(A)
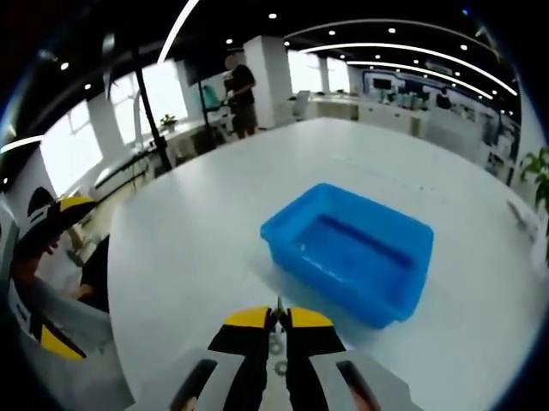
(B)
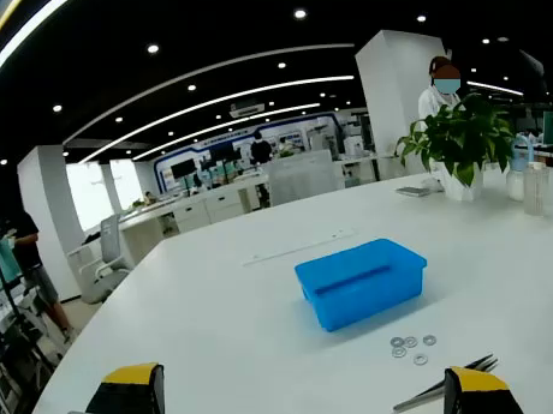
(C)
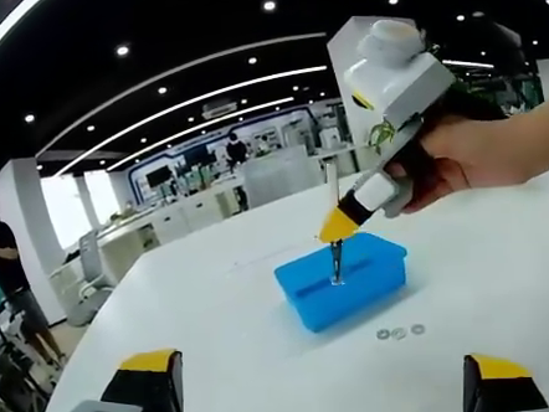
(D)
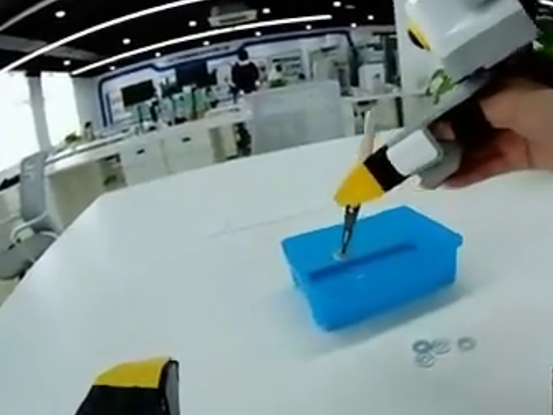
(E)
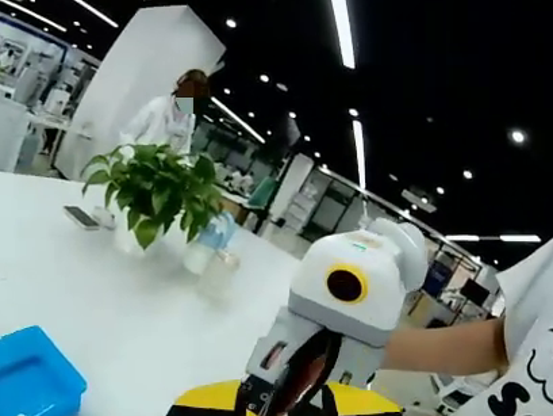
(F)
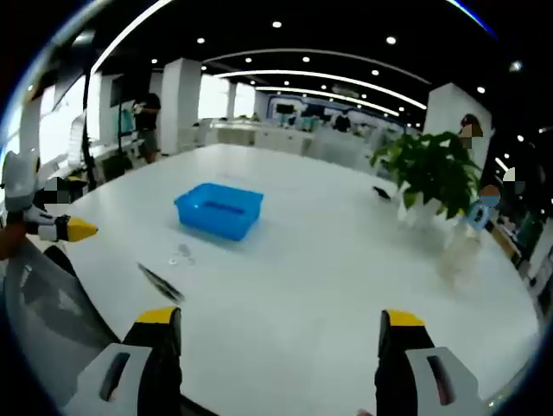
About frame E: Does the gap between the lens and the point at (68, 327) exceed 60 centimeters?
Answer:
no
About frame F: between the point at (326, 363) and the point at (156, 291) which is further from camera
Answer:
The point at (156, 291).
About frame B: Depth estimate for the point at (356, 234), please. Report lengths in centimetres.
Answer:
Roughly 59.4 centimeters from the viewpoint.
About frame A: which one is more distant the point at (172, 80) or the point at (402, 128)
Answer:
The point at (172, 80) is further.
